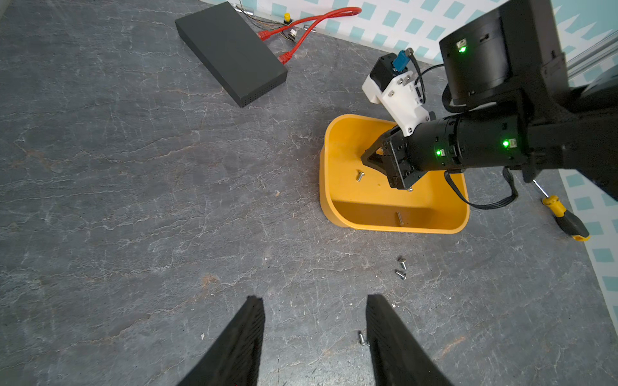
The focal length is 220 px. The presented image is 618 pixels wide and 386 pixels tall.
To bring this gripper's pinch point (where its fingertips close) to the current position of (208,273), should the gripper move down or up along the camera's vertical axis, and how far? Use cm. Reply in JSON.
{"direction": "down", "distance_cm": 5.3}

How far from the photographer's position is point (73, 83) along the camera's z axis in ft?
0.97

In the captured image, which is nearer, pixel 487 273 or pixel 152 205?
pixel 152 205

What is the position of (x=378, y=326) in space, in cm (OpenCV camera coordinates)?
(2.4, 4.7, 7.8)

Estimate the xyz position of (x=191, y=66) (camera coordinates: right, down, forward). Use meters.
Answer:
(-0.195, -0.185, 0.351)

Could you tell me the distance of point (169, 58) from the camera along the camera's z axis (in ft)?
1.13

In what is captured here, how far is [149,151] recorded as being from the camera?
0.30 meters

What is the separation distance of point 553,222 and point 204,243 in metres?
0.72

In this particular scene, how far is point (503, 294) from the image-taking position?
393 mm

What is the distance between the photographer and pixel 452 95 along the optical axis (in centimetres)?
21.1

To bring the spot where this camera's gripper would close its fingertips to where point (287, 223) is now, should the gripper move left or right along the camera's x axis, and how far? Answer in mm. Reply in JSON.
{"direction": "left", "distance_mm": 36}

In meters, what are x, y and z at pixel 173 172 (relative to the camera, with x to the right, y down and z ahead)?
(-0.191, -0.019, 0.298)

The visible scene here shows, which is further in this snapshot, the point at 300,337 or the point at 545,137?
the point at 300,337

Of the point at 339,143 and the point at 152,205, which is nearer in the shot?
the point at 152,205

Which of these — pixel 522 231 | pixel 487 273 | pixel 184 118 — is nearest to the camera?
pixel 184 118

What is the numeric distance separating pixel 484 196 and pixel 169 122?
59.6 centimetres

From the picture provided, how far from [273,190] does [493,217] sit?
449 millimetres

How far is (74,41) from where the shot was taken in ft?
1.02

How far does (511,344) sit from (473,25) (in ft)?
1.55

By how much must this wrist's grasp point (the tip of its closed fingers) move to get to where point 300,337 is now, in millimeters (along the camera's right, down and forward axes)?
(-14, 135, 188)

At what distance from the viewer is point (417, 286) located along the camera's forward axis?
0.35m

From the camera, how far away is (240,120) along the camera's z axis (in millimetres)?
347

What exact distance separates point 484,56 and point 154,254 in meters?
0.39

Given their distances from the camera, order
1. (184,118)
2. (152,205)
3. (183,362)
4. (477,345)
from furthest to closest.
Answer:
(477,345) → (184,118) → (152,205) → (183,362)

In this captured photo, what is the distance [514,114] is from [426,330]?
307mm

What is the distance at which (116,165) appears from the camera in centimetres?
28.1

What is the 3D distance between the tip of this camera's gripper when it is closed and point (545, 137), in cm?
21.3
